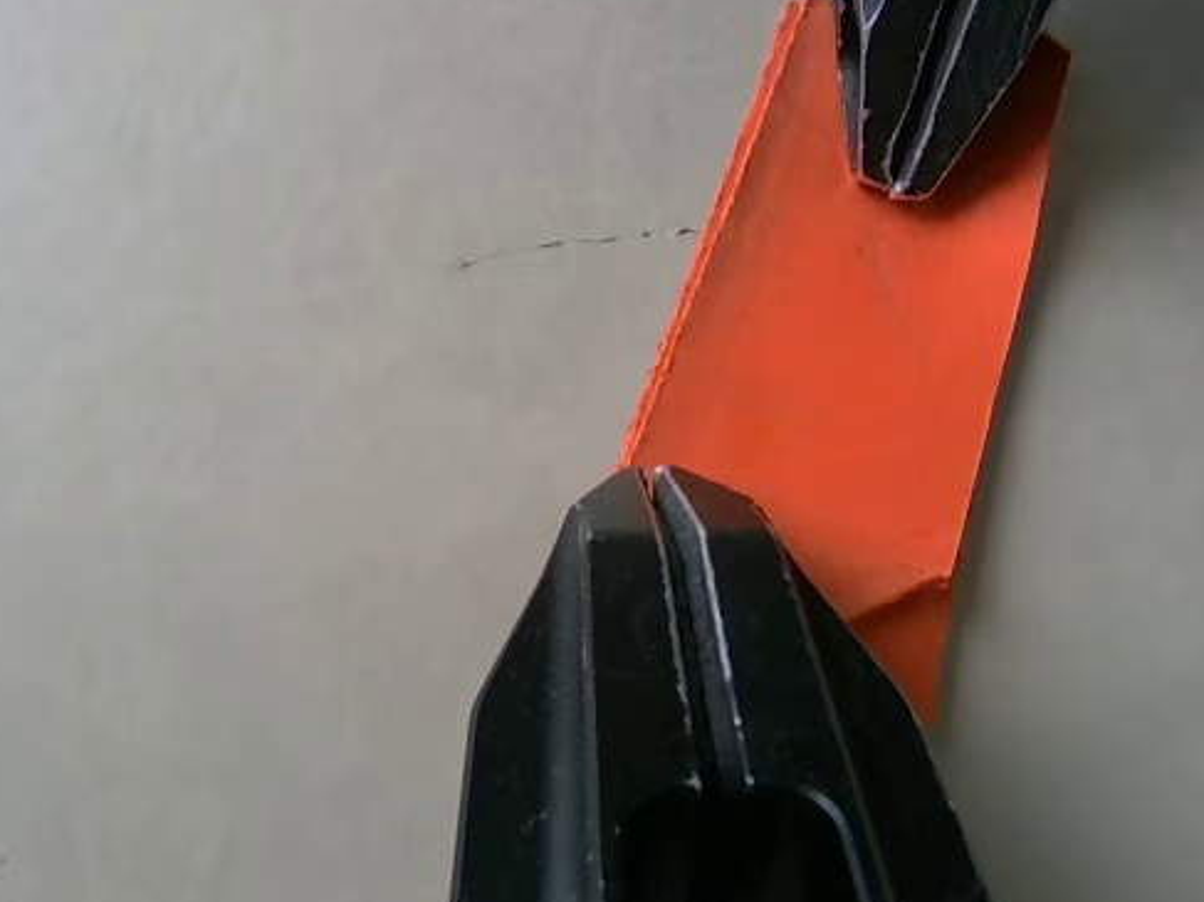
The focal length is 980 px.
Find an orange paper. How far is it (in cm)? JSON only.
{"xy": [836, 344], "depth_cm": 11.2}
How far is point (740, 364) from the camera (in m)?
0.112
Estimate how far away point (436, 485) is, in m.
0.108
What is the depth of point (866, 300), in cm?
11.4
